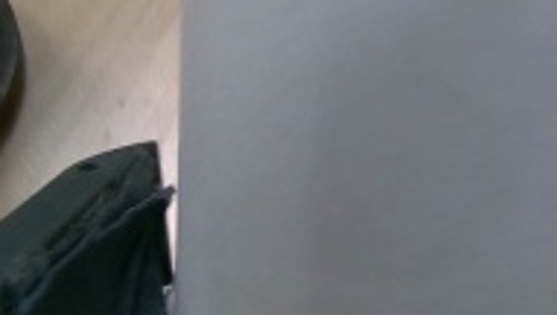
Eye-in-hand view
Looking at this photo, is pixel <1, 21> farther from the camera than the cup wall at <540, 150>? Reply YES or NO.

YES

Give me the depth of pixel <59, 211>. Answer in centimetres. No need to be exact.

8 cm

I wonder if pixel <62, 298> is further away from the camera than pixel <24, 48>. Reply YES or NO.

NO

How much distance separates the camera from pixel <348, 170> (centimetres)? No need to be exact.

6 cm

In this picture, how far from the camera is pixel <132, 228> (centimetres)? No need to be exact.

8 cm

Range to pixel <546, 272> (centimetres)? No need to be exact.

5 cm

